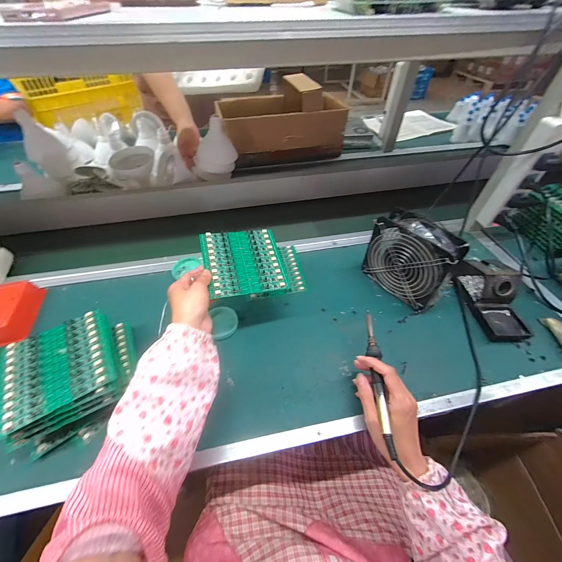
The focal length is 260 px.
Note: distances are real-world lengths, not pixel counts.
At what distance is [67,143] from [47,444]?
78.1 centimetres

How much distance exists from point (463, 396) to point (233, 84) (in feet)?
3.605

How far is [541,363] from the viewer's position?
441mm

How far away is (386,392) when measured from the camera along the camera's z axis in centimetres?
35.0

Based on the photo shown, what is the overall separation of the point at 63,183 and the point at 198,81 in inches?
23.07

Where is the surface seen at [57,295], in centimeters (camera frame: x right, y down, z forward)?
(-46.4, 3.1, 53.6)

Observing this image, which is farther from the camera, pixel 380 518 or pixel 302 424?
pixel 380 518

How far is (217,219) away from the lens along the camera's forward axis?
2.512ft

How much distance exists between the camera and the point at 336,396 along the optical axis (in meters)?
0.409

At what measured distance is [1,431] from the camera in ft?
1.025

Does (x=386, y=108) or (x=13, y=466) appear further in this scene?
(x=386, y=108)

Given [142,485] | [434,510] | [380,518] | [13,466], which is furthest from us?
[380,518]

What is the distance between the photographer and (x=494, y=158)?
1.814ft

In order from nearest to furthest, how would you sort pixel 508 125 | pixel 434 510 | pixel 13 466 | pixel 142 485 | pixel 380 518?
1. pixel 142 485
2. pixel 434 510
3. pixel 13 466
4. pixel 380 518
5. pixel 508 125

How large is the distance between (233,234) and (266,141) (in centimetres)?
50.6

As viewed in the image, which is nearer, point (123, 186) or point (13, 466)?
point (13, 466)

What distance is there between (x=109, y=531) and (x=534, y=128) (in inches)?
32.85

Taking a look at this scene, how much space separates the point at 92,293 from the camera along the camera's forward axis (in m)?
0.539

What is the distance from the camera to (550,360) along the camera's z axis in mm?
444

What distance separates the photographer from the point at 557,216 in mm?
581

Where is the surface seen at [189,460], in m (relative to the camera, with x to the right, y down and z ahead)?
(-0.100, 0.197, 0.283)

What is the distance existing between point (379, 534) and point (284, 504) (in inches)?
6.59

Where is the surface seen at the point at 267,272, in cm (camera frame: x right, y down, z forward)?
(-2.3, -1.4, 44.2)
